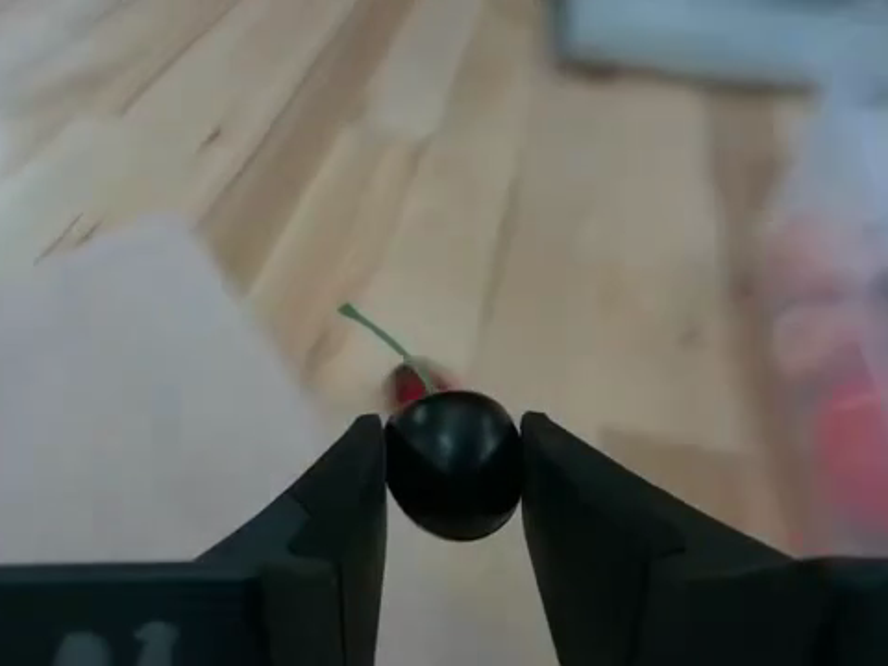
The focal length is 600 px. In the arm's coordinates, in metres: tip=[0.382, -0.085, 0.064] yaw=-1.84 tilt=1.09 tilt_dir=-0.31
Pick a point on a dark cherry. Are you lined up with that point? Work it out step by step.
Dark cherry: pixel (448, 465)
Where the gripper would land, going straight down: (450, 442)
Error right in the image: about -0.002 m
Error up in the image: about -0.010 m
Image right, in the arm's axes = (cos(yaw), sin(yaw)) = (cos(-1.84), sin(-1.84)) = (-0.266, -0.964)
Image up, in the arm's axes = (-sin(yaw), cos(yaw)) = (0.964, -0.266)
Move = error right * image right + error up * image up = -0.002 * (-0.266, -0.964) + (-0.010) * (0.964, -0.266) = (-0.009, 0.005) m
Goal = tip + move = (0.382, -0.085) + (-0.009, 0.005) = (0.373, -0.080) m
Distance to move = sqrt((-0.009)^2 + 0.005^2) = 0.010 m
Lined up (within 0.02 m)? 0.010 < 0.02, so yes
